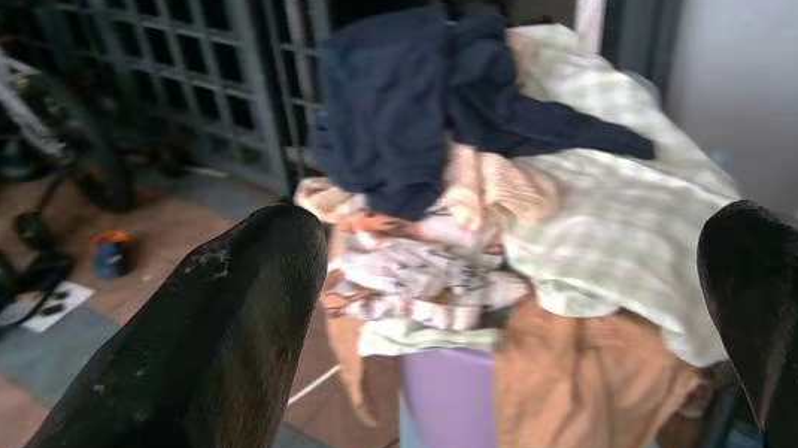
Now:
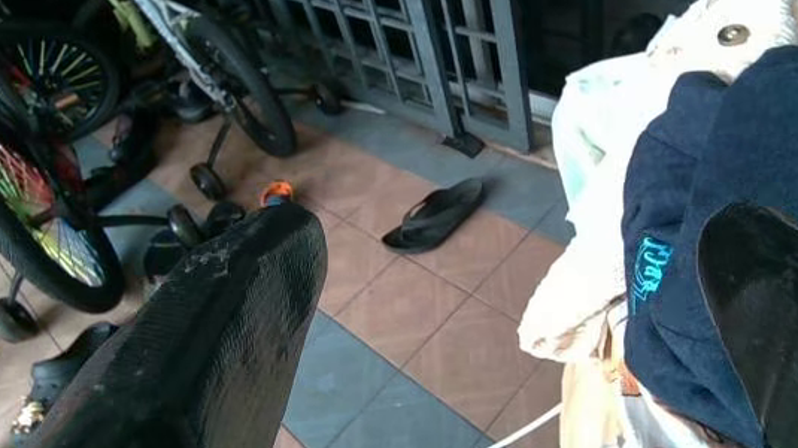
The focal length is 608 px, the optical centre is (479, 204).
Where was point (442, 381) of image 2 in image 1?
hidden
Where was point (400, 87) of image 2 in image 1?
[241, 151]
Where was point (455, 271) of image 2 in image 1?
hidden
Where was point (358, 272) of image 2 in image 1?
hidden
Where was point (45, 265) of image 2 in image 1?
out of view
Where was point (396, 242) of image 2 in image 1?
hidden
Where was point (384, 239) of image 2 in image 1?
hidden
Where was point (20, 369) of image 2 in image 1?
out of view
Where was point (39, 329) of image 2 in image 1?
out of view
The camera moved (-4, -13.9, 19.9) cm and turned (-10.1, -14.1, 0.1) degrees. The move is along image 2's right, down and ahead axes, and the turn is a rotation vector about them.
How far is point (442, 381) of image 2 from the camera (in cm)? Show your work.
In image 1: hidden, so can't triangulate
Estimated depth ~ 96.7 cm
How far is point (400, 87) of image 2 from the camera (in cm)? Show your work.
In image 1: (241, 151)
Lens distortion: small
Corrected for the turn = (241, 151) rotated by (10.1, 14.1, -0.1) degrees = (397, 47)
Parallax in y = 47 - 87 = -40 px
Pixels from centre = 47 - 204 = -157 px
Depth = (focal length * move down - pixels from centre * move ahead) / parallax = (608 * (-13.9) - (-157) * 19.9) / (-40) = (-8451.2 - (-3124.3)) / (-40) = -5326.9 / (-40) = 133.2 cm
